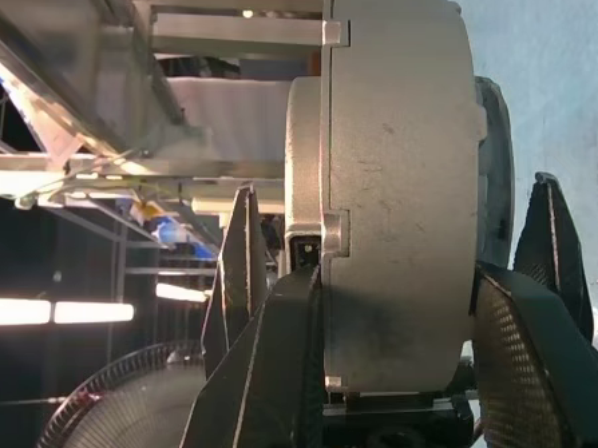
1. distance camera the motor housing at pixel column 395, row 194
The depth of the motor housing at pixel column 395, row 194 is 8.7 centimeters.
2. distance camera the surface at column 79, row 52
The depth of the surface at column 79, row 52 is 79.9 centimeters.
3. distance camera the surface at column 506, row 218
The depth of the surface at column 506, row 218 is 10.6 centimeters.
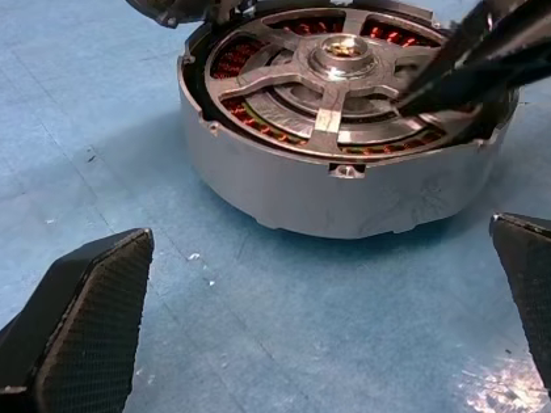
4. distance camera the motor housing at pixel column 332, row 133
The depth of the motor housing at pixel column 332, row 133 is 12.2 centimeters.
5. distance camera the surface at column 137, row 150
The depth of the surface at column 137, row 150 is 16.2 centimeters.
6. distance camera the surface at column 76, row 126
The depth of the surface at column 76, row 126 is 17.0 centimeters.
